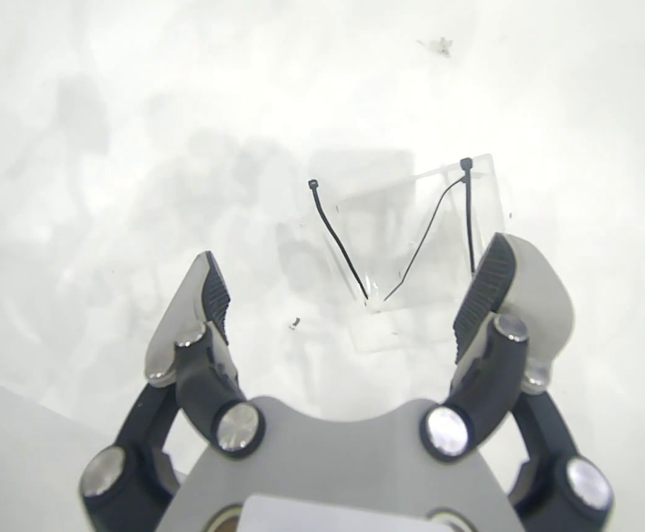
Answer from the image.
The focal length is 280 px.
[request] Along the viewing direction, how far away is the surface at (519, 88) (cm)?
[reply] I'd say 13.5 cm.
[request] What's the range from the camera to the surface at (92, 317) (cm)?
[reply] 26.9 cm or so.
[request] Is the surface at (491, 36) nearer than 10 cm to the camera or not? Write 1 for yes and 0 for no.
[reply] 0
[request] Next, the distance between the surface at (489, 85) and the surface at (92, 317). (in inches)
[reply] ~14.1 in
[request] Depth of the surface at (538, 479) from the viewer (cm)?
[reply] The depth is 6.5 cm.
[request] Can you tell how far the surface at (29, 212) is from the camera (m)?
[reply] It's about 0.250 m away.
